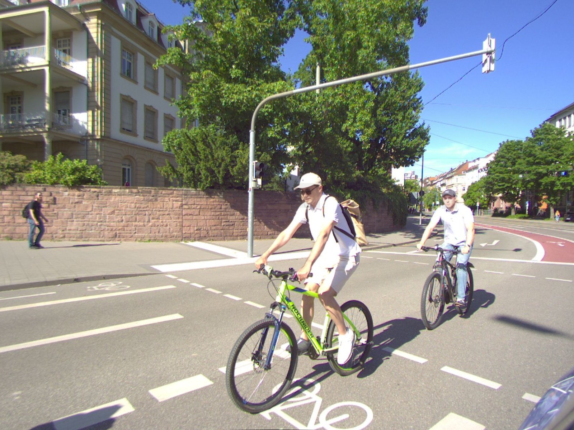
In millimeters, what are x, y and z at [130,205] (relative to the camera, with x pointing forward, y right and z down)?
(14965, -6695, -381)

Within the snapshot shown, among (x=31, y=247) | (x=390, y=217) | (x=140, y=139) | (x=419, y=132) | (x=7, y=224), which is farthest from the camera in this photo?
(x=419, y=132)

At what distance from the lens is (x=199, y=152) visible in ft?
51.8

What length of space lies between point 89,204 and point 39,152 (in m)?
17.2

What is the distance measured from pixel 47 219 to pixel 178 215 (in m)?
4.98

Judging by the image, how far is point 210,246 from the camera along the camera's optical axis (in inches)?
554

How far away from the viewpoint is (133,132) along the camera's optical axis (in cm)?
2929

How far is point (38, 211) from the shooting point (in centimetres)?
1179

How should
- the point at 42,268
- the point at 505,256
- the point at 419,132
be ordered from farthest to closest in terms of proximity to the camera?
1. the point at 419,132
2. the point at 505,256
3. the point at 42,268

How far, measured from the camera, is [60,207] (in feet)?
46.8

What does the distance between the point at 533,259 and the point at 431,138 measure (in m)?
24.5

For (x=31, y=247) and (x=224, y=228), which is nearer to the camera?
(x=31, y=247)

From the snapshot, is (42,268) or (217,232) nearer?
(42,268)

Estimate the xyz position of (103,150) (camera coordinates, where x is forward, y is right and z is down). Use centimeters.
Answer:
(2606, -1370, -461)

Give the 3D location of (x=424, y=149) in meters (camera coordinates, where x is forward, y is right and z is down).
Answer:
(33.87, 12.91, -5.90)

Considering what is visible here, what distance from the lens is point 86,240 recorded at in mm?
14480

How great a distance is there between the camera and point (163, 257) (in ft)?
36.8

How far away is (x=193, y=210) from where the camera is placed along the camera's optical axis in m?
15.9

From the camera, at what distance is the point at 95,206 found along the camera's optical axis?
14.6 m

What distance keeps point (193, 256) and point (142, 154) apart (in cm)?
2210

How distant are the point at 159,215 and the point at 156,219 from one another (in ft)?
0.59

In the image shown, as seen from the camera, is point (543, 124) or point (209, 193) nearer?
point (209, 193)

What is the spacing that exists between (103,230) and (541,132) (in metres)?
68.5
